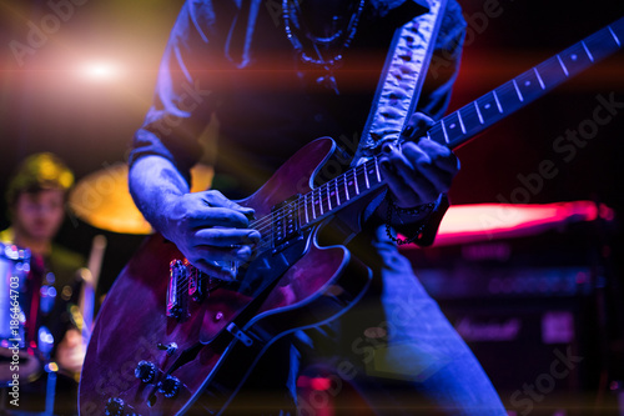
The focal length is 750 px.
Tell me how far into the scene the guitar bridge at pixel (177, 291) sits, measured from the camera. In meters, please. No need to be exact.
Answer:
1.27 m
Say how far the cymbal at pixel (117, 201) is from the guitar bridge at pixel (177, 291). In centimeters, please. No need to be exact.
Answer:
109 cm
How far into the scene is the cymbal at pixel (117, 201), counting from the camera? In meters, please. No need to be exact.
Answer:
2.28 m
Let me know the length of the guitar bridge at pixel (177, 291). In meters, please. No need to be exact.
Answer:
0.11 m
